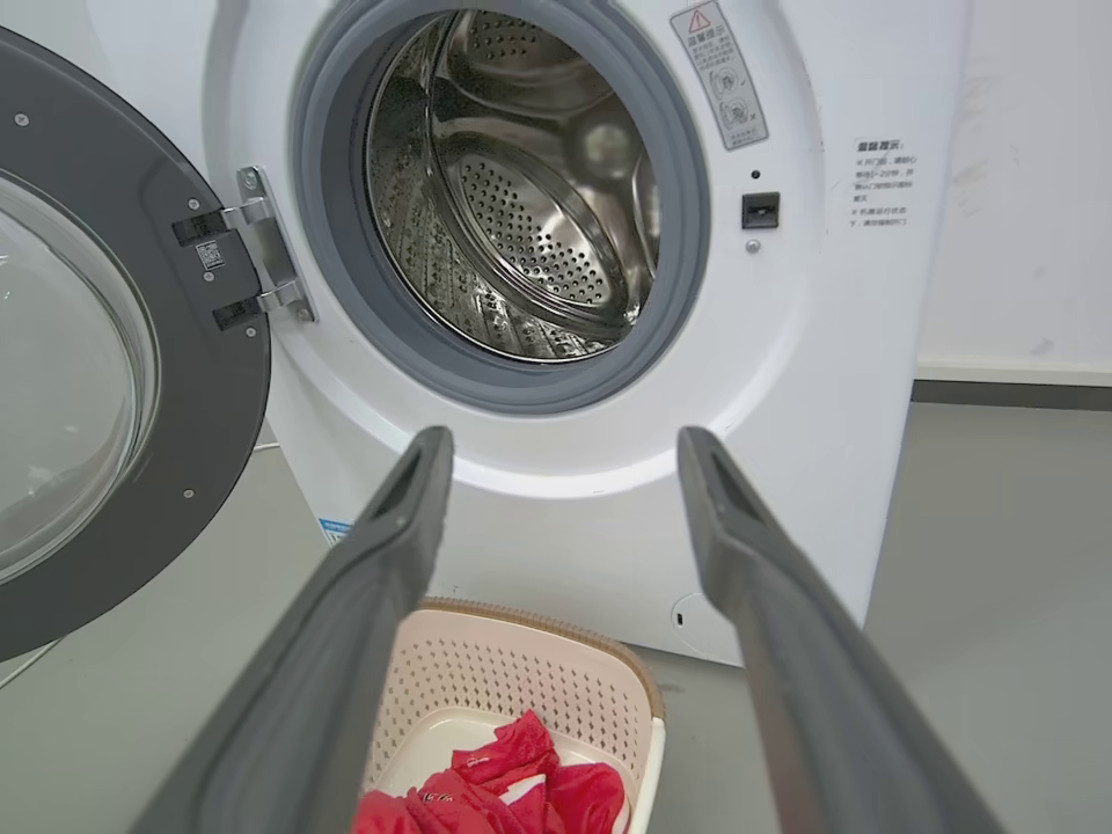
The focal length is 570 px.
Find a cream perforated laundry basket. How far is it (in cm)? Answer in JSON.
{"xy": [489, 661], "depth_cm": 57.7}
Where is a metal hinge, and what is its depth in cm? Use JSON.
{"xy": [251, 218], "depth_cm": 48.8}
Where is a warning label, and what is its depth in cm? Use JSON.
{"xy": [885, 166], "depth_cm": 31.0}
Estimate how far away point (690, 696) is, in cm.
60.3
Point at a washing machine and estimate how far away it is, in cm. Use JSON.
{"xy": [535, 224], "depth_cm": 82.6}
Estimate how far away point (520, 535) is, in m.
0.59
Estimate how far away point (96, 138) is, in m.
0.39
